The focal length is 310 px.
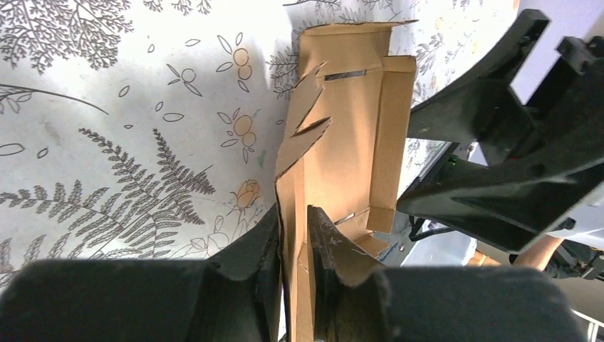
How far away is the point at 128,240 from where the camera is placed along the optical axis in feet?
0.48

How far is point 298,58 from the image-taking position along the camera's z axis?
0.19 metres

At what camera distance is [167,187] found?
15.3 cm

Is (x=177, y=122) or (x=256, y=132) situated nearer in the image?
(x=177, y=122)

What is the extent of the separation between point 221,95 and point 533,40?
202 millimetres

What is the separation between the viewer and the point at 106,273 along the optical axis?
0.109ft

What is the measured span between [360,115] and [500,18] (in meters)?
0.39

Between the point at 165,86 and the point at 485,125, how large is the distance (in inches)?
9.16

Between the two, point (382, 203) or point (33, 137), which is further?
point (382, 203)

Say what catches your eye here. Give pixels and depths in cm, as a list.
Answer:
- box (341, 135): 23.2 cm

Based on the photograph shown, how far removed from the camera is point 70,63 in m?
0.11

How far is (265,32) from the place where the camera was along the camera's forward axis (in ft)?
0.55

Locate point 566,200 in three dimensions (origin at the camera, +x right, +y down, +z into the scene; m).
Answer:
(0.135, 0.013, 0.155)

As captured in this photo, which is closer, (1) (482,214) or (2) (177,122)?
(2) (177,122)

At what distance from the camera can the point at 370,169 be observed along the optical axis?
0.884 feet

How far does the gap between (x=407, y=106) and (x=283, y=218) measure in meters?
0.17

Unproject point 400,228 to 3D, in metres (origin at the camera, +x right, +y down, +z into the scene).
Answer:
(0.126, 0.070, 0.397)

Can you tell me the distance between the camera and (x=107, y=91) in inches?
4.79
